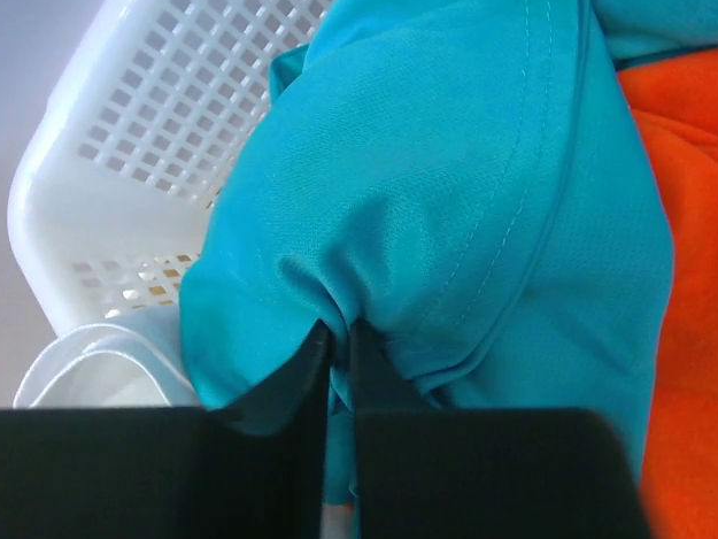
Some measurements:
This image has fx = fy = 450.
Question: Quick one: the surface at (487, 356) or the surface at (24, 351), which is farther out from the camera?
Answer: The surface at (24, 351)

Question: Quick one: the surface at (406, 98) or the surface at (47, 169), which is farther out from the camera?
Answer: The surface at (47, 169)

Question: Quick one: the surface at (128, 67) or the surface at (504, 90), which is farther out from the camera?
Answer: The surface at (128, 67)

Question: Where along the depth axis is the surface at (429, 152), counting from the camera, in centimetres?
Answer: Around 12.0 centimeters

Question: Length of the straight line joining the surface at (24, 351) and the surface at (47, 169), in centimetres?
Answer: Around 16.1 centimeters

